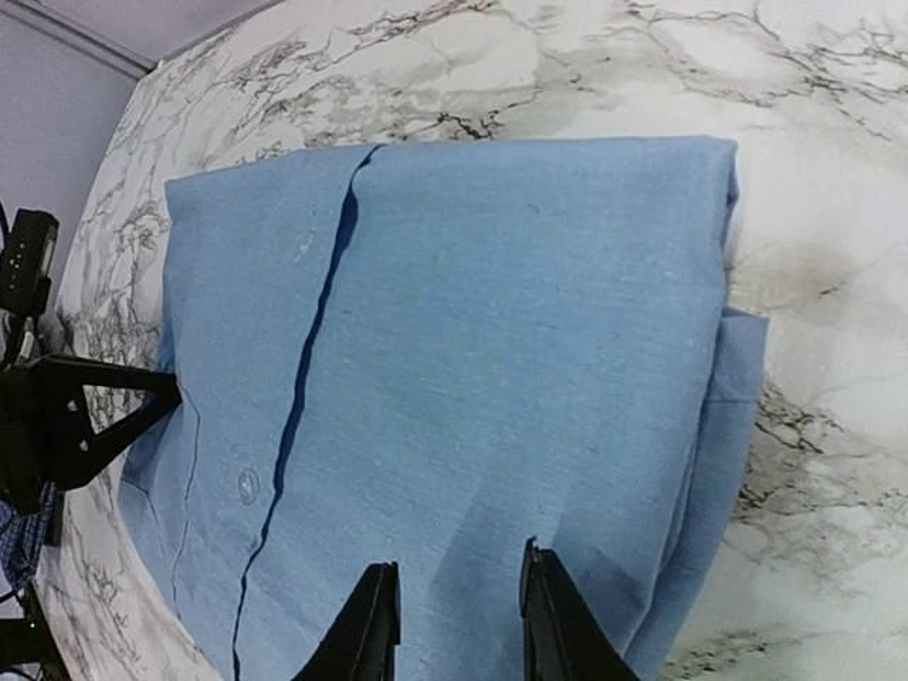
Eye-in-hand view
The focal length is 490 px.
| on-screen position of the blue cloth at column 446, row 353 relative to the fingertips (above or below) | above |
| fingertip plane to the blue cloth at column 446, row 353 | 8 centimetres |
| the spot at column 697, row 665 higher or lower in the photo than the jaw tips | lower |
